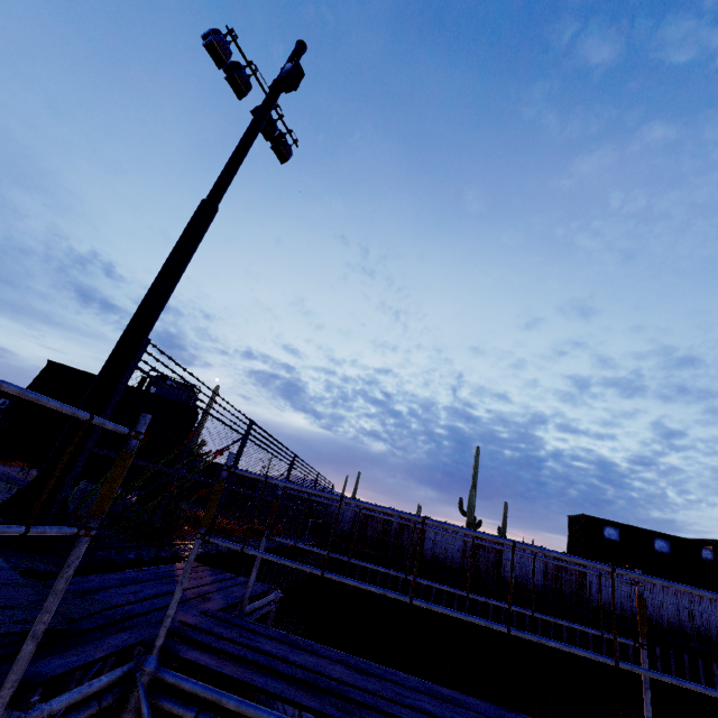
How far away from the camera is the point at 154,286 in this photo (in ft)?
19.2

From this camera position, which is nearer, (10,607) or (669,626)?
(10,607)

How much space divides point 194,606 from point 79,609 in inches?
46.4

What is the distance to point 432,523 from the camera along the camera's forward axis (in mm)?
2564

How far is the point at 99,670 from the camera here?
4281mm

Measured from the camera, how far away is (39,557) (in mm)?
3840

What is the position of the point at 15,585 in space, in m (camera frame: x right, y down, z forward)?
(-2.67, 1.76, 2.79)

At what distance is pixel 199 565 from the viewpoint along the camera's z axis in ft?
17.6

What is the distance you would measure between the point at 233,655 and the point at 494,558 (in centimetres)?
1949

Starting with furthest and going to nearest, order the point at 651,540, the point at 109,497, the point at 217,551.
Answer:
the point at 651,540 → the point at 217,551 → the point at 109,497

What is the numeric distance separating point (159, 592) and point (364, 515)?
17778 millimetres

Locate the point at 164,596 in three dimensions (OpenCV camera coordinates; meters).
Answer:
(-1.96, 2.39, 3.62)

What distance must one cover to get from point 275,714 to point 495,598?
1740cm

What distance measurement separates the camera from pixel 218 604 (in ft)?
12.5

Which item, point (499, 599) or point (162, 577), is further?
point (499, 599)

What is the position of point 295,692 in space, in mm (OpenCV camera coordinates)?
(-427, 2248, 2418)

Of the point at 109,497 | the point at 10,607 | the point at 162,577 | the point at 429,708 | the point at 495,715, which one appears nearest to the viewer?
the point at 109,497

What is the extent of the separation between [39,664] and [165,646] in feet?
2.57

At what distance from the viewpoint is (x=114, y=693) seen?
2.20 m

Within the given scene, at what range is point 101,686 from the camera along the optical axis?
2.06 meters

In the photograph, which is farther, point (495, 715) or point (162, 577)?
point (162, 577)

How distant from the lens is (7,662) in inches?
78.2

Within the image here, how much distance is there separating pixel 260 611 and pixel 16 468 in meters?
12.7
